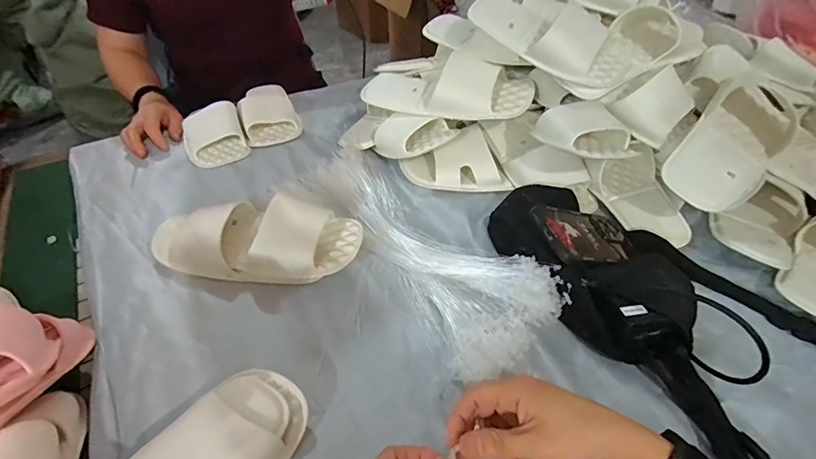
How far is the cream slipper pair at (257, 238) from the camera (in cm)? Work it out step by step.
Edge pixels: (152, 238), (363, 238)
Real size ≈ 25.9 cm
Size in pixels = 363 − 152 = 211 px
Focal length ≈ 420 px
Distance = focal length × real size ÷ size in pixels = 420 × 25.9 ÷ 211 = 51.6 cm
